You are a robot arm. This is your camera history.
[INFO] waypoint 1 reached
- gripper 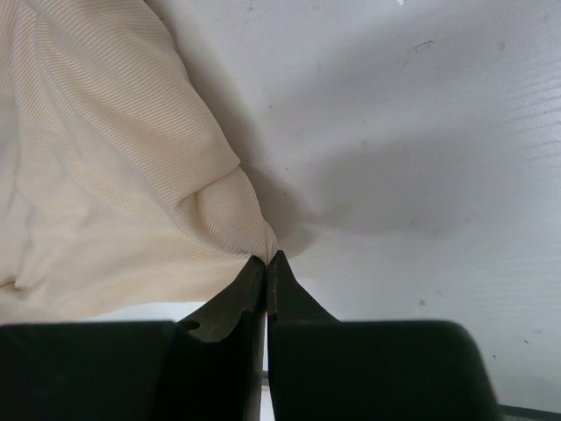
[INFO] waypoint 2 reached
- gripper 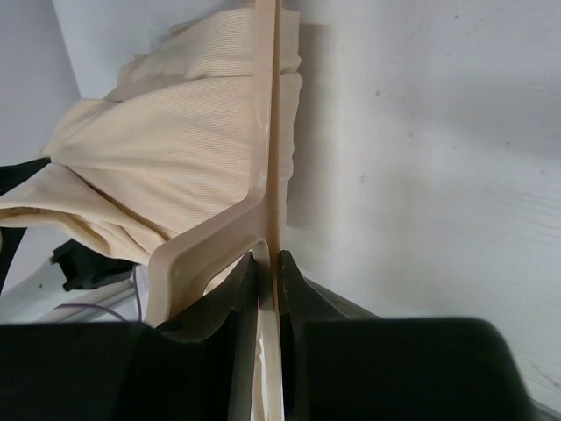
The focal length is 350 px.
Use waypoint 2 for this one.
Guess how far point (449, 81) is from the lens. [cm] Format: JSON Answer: {"result_cm": 17.8}
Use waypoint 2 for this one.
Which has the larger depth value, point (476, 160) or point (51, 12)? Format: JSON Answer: {"result": "point (51, 12)"}
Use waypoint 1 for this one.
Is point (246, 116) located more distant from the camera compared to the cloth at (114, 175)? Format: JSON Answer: {"result": false}
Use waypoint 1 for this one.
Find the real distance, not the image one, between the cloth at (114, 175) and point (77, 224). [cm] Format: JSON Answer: {"result_cm": 8.6}
